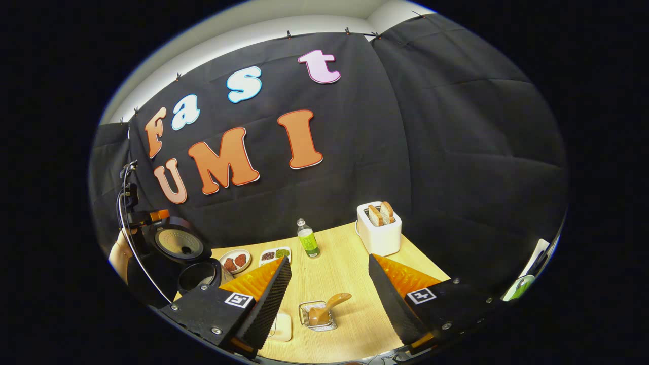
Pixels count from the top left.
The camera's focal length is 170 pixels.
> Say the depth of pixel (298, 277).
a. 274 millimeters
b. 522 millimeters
b
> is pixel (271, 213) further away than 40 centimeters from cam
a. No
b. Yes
b
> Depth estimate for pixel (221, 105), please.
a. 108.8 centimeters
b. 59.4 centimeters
b
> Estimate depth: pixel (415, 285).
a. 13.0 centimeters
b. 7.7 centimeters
b
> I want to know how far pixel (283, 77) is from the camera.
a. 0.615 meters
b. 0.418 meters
a
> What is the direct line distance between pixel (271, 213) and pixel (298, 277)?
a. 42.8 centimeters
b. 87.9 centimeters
a
